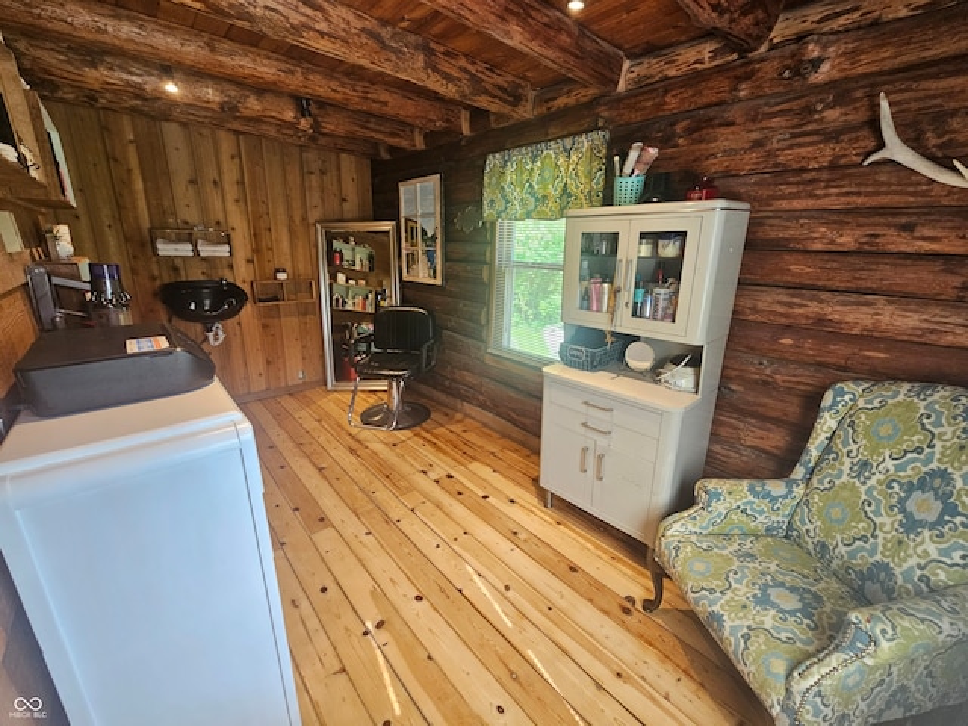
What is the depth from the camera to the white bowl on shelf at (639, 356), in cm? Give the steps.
Edges: (639, 340), (639, 372)
True size across the view ≈ 15.9 cm
Size in the image = 372 - 340 = 32 px
Focal length ≈ 420 px
Depth = focal length × true size / size in the image = 420 × 15.9 / 32 = 208.7 cm
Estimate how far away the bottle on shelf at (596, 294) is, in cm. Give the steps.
Edges: (595, 277), (595, 312)
True size across the view ≈ 17.3 cm
Size in the image = 312 - 277 = 35 px
Depth = focal length × true size / size in the image = 420 × 17.3 / 35 = 207.6 cm
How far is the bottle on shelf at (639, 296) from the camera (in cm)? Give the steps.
Edges: (640, 280), (638, 317)
True size across the view ≈ 17.0 cm
Size in the image = √((640 - 638)² + (317 - 280)²) = 37 px
Depth = focal length × true size / size in the image = 420 × 17.0 / 37 = 193.0 cm
